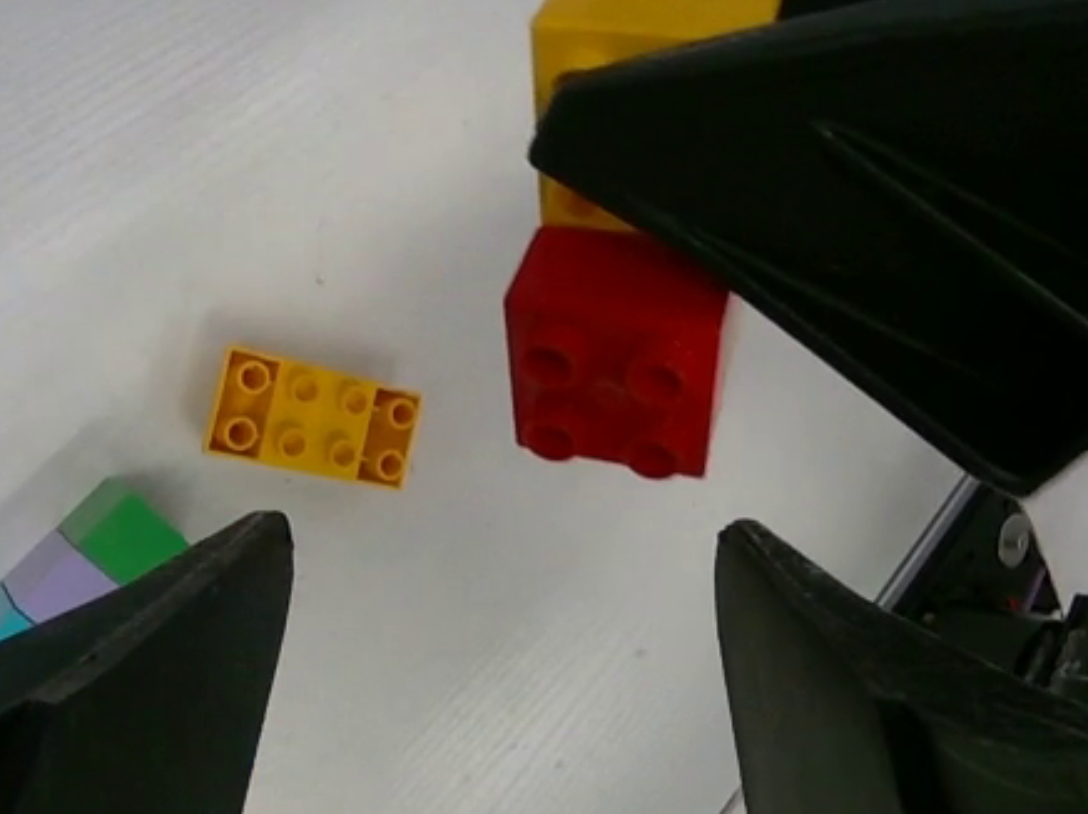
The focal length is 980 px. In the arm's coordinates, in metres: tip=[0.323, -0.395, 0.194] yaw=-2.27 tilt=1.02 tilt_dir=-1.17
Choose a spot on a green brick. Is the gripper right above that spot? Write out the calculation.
Green brick: at (113, 523)
Where the gripper would land: (175, 473)
Offset right in the image ≈ -0.024 m
Offset up in the image ≈ -0.009 m
Image right, in the arm's axes = (cos(yaw), sin(yaw)) = (cos(-2.27), sin(-2.27)) = (-0.644, -0.765)
Image up, in the arm's axes = (-sin(yaw), cos(yaw)) = (0.765, -0.644)
Move = offset right * image right + offset up * image up = -0.024 * (-0.644, -0.765) + (-0.009) * (0.765, -0.644) = (0.009, 0.024) m
New position = tip + move = (0.323, -0.395) + (0.009, 0.024) = (0.332, -0.371) m
Length of the move = sqrt(0.009^2 + 0.024^2) = 0.026 m
Lined up (within 0.02 m)? 0.026 >= 0.02, so no
